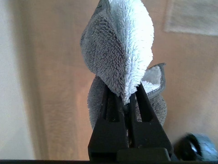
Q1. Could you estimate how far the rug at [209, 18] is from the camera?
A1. About 41.7 cm from the camera.

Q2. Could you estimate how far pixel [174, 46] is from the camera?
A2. About 46.1 cm from the camera.

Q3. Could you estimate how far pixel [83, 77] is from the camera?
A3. About 50.8 cm from the camera.

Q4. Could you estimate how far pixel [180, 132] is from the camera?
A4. About 59.3 cm from the camera.

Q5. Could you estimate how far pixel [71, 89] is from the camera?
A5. About 52.6 cm from the camera.

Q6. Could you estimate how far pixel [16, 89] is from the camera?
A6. About 42.5 cm from the camera.

